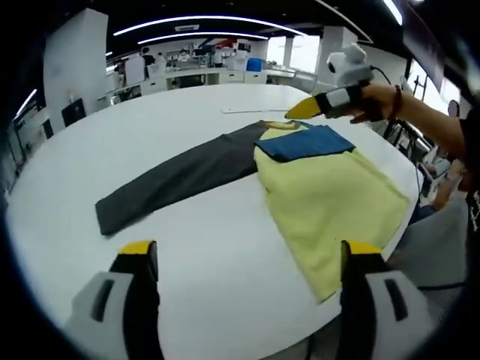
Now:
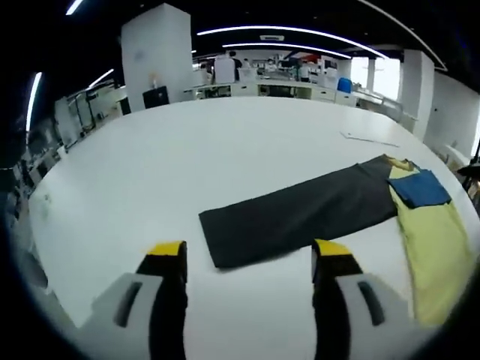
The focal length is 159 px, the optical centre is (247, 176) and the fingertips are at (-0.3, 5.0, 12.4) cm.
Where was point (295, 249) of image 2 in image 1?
[150, 212]
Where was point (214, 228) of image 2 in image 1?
[104, 210]
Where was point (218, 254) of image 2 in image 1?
[105, 226]
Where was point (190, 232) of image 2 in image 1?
[90, 219]
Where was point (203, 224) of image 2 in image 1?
[97, 210]
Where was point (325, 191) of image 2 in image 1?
[182, 163]
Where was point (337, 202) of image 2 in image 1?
[192, 170]
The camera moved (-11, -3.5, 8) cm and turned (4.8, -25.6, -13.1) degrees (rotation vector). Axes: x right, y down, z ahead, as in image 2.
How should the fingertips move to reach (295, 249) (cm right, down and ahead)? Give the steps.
Match in image 1: (150, 212)
Lens distortion: too large to triangulate
Estimated depth ≈ 16.2 cm
Right of the camera ≈ 5.5 cm
Down from the camera ≈ 8.3 cm
From the fingertips = (right, down, depth) - fingertips = (5.5, 8.3, 16.2) - (-0.3, 5.0, 12.4) = (5.8, 3.3, 3.8) cm
Is that point where the fingertips would close? no
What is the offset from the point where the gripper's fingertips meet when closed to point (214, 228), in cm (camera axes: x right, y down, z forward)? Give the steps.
Match in image 1: (104, 210)
Lens distortion: too large to triangulate
Estimated depth ≈ 18.9 cm
Right of the camera ≈ -4.1 cm
Down from the camera ≈ 6.5 cm
From the fingertips = (right, down, depth) - fingertips = (-4.1, 6.5, 18.9) - (-0.3, 5.0, 12.4) = (-3.8, 1.5, 6.5) cm
Is that point where the fingertips would close? no
